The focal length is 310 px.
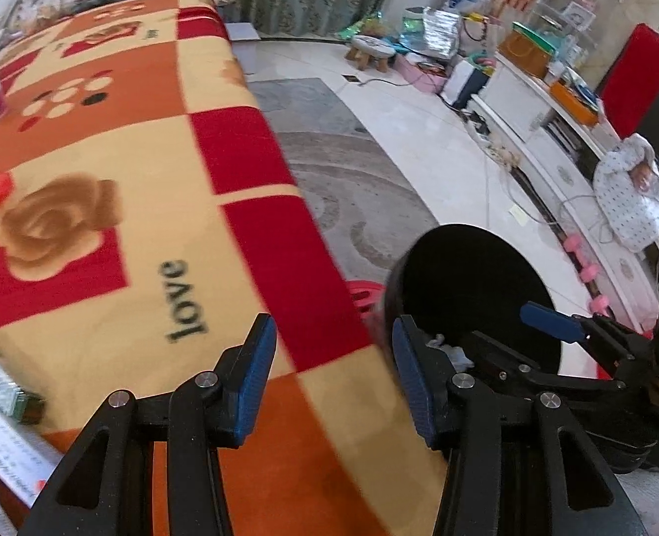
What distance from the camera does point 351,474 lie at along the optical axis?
14.9 centimetres

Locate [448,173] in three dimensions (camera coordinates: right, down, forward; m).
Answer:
(0.492, -0.384, 1.155)

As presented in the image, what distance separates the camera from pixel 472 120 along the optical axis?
141.7cm

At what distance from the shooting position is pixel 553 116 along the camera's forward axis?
105.7 centimetres

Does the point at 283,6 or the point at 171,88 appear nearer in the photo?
the point at 171,88

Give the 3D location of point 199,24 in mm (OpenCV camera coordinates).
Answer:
(-254, -459, 406)

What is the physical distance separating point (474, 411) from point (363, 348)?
12.9 centimetres

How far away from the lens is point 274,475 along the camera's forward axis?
14.0cm

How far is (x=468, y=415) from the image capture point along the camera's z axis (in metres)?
0.066

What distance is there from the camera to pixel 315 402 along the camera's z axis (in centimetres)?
16.7

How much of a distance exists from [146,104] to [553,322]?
0.442m

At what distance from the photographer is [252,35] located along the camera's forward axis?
1.073 meters

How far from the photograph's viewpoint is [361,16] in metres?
1.689

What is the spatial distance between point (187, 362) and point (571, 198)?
1.581m

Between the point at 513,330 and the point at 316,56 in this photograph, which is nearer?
the point at 513,330

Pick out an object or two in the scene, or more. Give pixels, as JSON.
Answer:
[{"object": "printed sheet", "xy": [1, 441]}]

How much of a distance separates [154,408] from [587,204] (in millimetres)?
1582

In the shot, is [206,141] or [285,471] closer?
[285,471]
